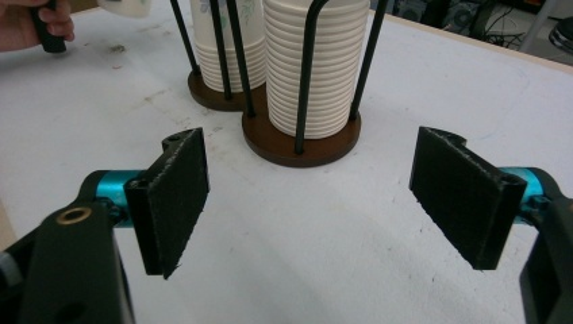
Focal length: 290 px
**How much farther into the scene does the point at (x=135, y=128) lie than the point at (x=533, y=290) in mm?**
209 millimetres

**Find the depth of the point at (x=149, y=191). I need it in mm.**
68 millimetres

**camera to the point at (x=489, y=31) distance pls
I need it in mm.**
1650 millimetres

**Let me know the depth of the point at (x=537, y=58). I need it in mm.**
360 millimetres

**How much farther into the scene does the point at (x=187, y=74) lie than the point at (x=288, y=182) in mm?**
116 millimetres

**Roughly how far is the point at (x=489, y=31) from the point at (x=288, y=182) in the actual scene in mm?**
1979 millimetres

